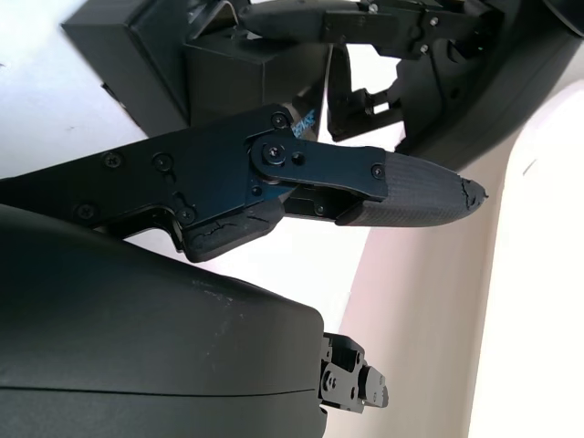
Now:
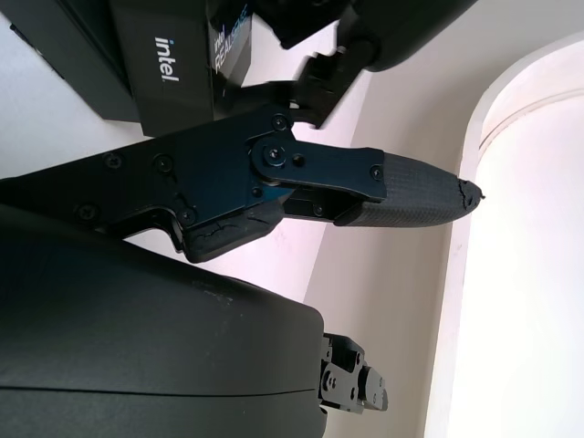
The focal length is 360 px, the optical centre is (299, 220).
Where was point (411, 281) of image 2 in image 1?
[451, 315]
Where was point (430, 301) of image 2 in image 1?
[470, 337]
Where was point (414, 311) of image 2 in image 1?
[453, 347]
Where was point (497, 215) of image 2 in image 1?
[544, 249]
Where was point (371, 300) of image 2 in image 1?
[408, 333]
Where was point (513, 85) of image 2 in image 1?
[560, 115]
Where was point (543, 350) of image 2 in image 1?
out of view
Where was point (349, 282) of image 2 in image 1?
[385, 312]
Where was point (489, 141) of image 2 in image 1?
[534, 172]
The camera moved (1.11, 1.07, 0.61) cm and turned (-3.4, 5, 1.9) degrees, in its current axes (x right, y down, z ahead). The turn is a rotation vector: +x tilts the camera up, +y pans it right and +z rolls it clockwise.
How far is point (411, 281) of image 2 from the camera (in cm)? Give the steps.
Match in image 1: (451, 315)
Lens distortion: small
Corrected for the turn = (451, 315) rotated by (3.4, -5, -1.9) degrees = (416, 285)
Parallax in x = 416 - 411 = 5 px, too small to triangulate
Depth by eye ≈ 70.2 cm
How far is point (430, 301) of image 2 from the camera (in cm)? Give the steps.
Match in image 1: (470, 337)
Lens distortion: small
Corrected for the turn = (470, 337) rotated by (3.4, -5, -1.9) degrees = (434, 305)
Parallax in x = 434 - 430 = 4 px, too small to triangulate
Depth by eye ≈ 68.5 cm
